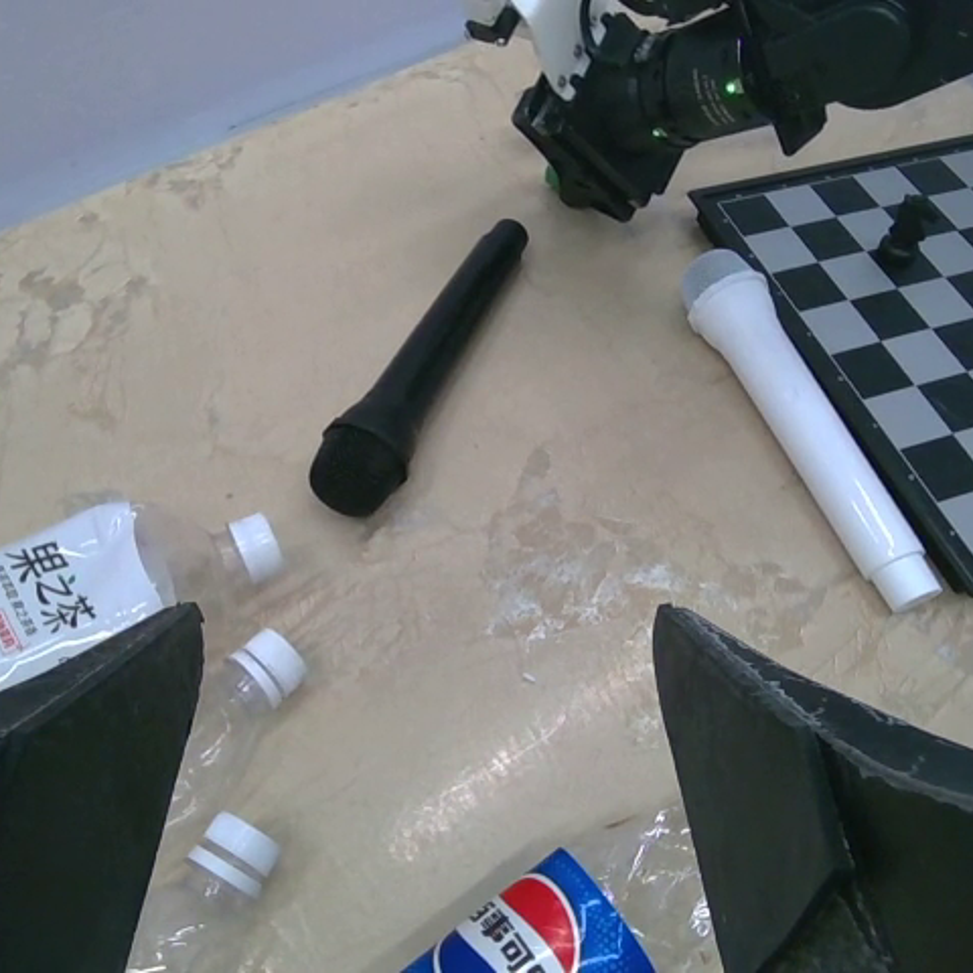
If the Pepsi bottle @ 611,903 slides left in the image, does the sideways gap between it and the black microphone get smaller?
yes
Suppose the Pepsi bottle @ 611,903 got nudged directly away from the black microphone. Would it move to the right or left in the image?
right
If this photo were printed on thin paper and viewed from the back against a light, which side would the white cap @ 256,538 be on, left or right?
right
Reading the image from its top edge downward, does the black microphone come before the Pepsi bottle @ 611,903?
yes
